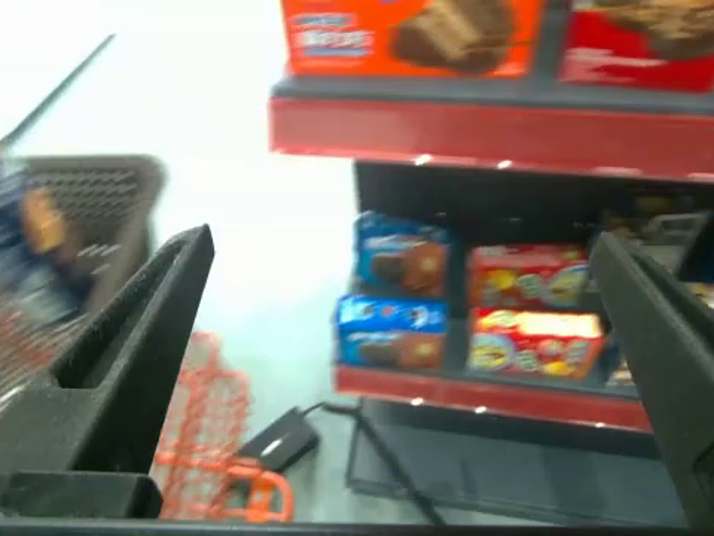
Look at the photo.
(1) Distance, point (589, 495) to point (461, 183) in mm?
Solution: about 583 millimetres
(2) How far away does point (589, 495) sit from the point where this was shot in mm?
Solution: about 792 millimetres
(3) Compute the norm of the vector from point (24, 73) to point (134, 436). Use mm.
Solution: about 2003 millimetres
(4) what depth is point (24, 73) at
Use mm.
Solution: about 1632 millimetres
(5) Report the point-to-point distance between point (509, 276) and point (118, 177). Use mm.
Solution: about 421 millimetres
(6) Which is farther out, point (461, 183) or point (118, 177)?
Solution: point (461, 183)
